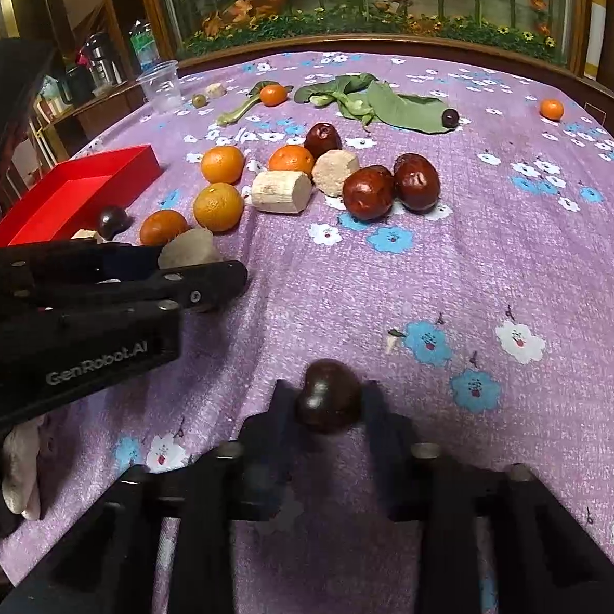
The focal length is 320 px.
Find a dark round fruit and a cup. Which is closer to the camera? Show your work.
Dark round fruit: at (328, 403), depth ≈ 10.9 cm
Cup: at (161, 87), depth ≈ 38.7 cm
Compare the depths: 10.9 < 38.7
Closer: dark round fruit
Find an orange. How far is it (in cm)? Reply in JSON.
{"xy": [219, 204], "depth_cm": 18.3}
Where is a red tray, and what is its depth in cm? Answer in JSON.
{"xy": [66, 201], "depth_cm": 28.4}
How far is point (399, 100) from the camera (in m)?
0.301
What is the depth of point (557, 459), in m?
0.098
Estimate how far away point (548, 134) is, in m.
0.272
